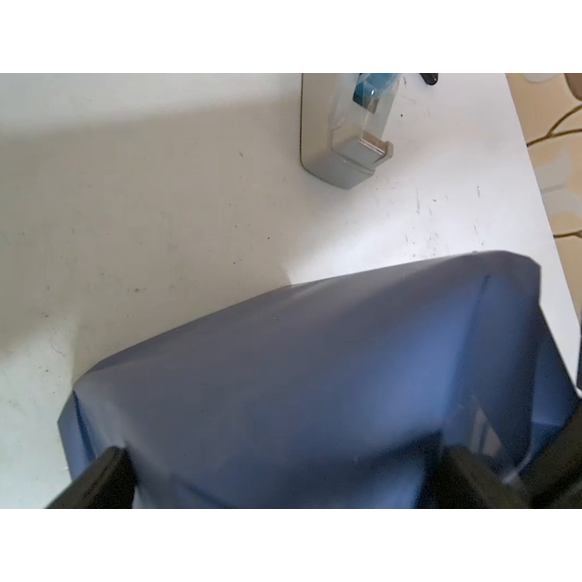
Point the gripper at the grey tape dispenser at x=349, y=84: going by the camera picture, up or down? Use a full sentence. To point straight at the grey tape dispenser at x=349, y=84, the robot's hand shifts in its camera picture up.
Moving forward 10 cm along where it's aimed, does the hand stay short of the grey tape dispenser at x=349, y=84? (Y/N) Y.
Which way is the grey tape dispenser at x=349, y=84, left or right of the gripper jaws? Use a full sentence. For alignment with the grey tape dispenser at x=349, y=84, the direction of travel is right.
